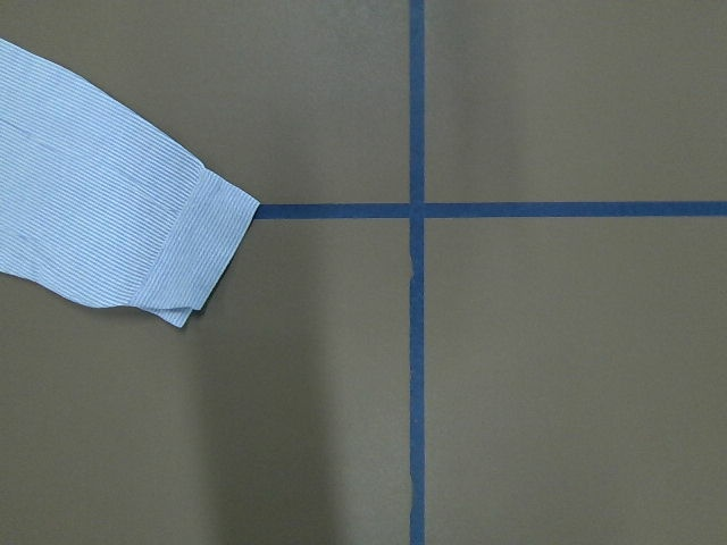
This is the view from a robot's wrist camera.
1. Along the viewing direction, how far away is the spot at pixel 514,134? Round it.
0.35 metres
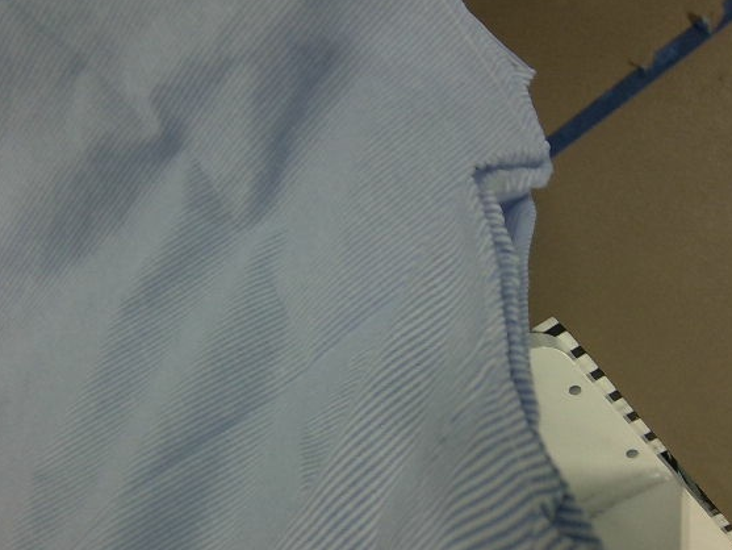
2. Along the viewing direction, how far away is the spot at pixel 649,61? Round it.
0.28 metres
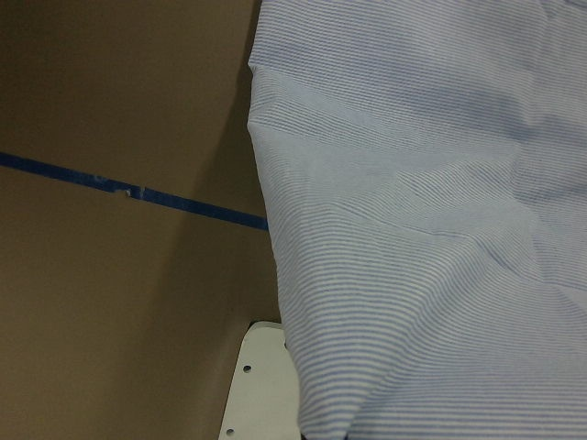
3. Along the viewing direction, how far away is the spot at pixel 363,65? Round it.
0.31 metres
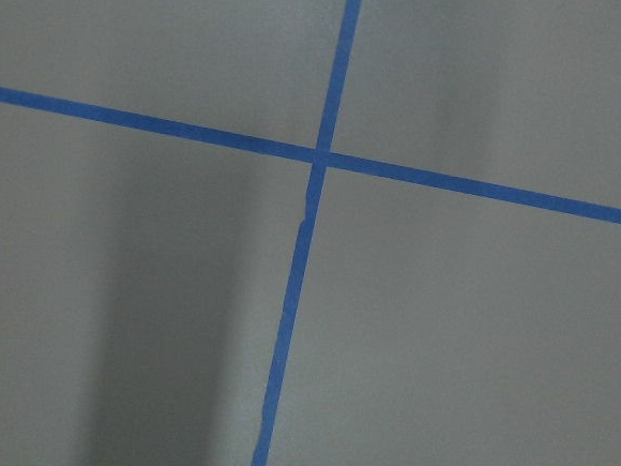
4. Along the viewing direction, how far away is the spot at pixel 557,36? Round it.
0.34 metres
